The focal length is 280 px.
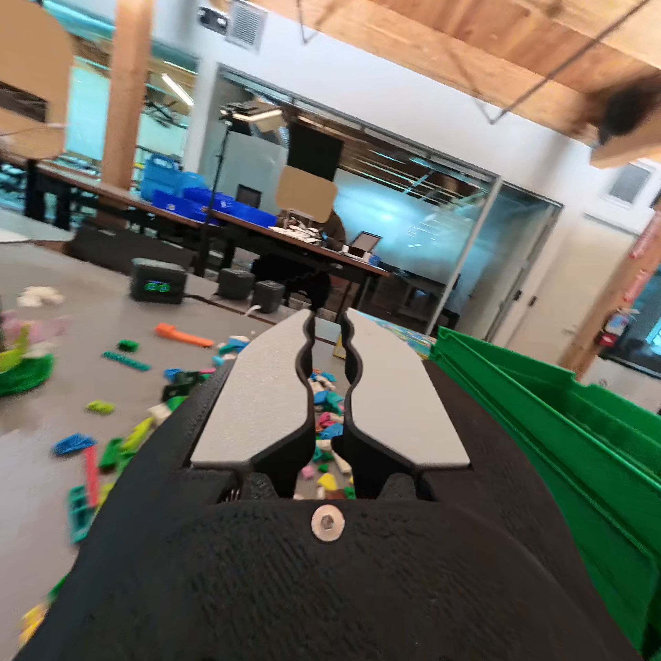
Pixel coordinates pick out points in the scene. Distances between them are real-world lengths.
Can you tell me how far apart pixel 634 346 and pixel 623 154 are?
8.526 feet

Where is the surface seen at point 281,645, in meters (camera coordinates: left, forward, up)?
(0.007, 0.038, -0.043)

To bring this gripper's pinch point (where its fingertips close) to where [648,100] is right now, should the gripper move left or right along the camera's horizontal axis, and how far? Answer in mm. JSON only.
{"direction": "right", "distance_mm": 3326}

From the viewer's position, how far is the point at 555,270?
390.7 centimetres

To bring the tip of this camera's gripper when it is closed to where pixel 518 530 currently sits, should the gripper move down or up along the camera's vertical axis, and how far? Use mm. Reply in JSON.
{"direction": "down", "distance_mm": 46}

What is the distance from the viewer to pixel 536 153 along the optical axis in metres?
3.469

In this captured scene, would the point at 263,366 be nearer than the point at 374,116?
Yes

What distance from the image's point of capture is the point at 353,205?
12.318ft

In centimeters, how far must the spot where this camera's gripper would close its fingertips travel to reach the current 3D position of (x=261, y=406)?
7.5

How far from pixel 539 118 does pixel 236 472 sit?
4818 mm

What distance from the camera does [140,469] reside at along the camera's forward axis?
0.204 feet

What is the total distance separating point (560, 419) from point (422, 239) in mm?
4080

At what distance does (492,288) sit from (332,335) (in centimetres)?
465.7

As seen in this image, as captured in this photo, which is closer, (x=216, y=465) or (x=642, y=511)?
(x=216, y=465)

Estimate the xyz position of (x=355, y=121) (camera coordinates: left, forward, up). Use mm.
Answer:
(-303, 3412, 2574)

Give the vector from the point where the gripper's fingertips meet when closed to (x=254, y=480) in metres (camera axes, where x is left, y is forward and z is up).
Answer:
(0.016, -0.085, -0.040)

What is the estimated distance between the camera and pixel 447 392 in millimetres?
82

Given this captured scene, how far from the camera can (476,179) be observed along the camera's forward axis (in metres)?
3.635

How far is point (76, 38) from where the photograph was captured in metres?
3.404

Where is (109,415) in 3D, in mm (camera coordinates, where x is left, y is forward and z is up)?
(176, 221, -67)

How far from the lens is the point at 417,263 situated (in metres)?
3.958

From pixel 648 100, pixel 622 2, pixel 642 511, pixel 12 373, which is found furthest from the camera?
pixel 648 100

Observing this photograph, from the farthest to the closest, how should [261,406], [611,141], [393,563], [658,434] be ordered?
[611,141] → [658,434] → [261,406] → [393,563]

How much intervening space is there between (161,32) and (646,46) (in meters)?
4.640

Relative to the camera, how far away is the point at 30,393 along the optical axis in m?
0.215

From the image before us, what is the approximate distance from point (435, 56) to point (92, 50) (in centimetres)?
415.2

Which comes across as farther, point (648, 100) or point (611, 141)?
point (611, 141)
